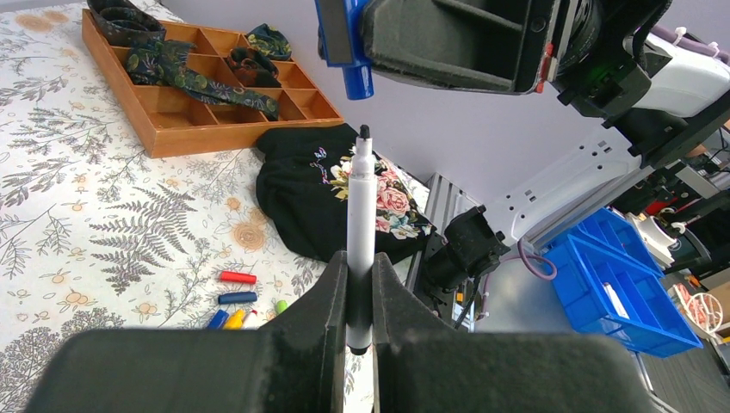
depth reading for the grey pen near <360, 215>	119 mm.
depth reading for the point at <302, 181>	551 mm.
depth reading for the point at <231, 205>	509 mm.
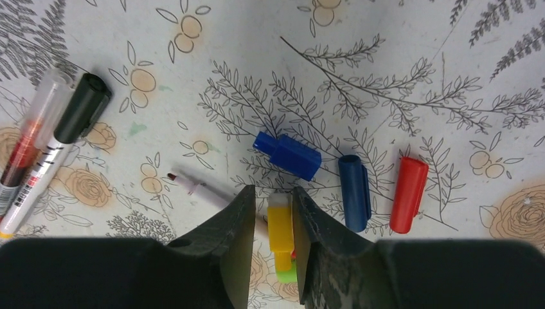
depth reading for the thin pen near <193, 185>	160 mm.
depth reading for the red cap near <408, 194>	137 mm.
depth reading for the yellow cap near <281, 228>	143 mm.
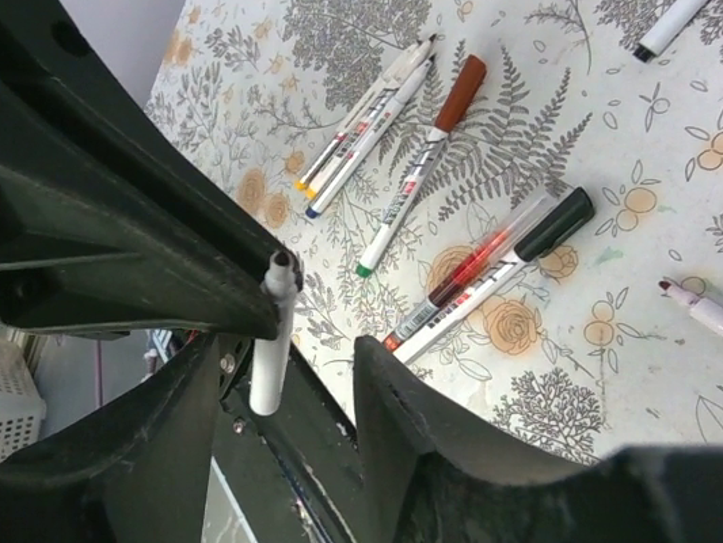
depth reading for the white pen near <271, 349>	152 mm.
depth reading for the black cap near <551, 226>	287 mm.
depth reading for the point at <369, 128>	380 mm.
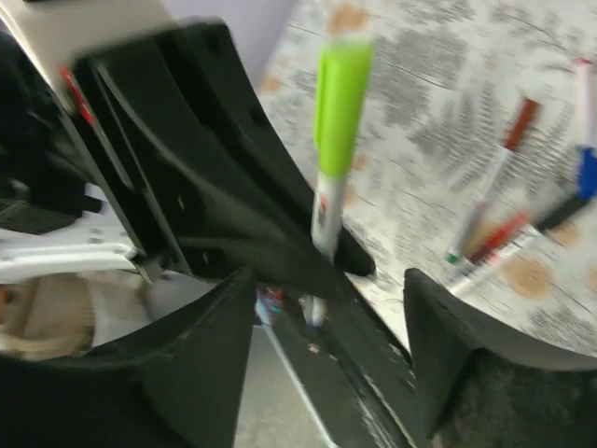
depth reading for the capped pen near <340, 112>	112 mm.
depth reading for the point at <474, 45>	353 mm.
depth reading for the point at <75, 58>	152 mm.
